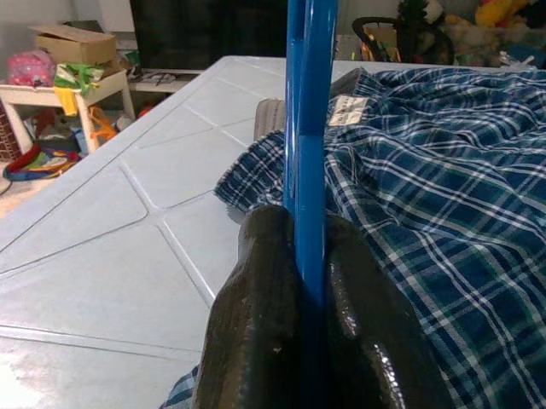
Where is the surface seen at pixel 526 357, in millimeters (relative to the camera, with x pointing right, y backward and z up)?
(80, -112, -50)

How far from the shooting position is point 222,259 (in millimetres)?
211

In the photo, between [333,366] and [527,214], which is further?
[527,214]

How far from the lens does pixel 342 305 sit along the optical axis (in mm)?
61

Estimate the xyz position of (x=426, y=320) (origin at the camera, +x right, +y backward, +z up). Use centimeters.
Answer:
(4.5, -10.5, -3.6)

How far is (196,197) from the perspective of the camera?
0.885ft

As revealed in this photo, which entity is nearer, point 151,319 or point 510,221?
point 510,221

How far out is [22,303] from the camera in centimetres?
17.5

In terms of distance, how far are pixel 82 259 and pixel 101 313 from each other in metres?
0.047

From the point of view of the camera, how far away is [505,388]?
0.106 meters

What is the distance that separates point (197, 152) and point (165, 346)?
0.216 metres

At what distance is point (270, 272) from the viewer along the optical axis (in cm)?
6.6

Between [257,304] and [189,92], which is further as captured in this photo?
[189,92]

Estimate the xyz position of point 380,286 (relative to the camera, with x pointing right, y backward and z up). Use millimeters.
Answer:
(19, -63, -15)

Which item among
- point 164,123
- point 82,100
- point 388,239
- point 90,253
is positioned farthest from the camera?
point 82,100

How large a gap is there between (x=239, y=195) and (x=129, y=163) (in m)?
0.135

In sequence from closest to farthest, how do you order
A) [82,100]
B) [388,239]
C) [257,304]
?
[257,304], [388,239], [82,100]

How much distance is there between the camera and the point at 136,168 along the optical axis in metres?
0.306

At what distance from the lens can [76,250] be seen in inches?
8.34

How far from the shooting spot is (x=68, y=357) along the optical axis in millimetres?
153

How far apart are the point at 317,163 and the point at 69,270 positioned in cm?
17.9

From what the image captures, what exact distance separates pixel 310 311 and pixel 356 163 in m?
0.122

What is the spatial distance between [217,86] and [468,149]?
1.438ft
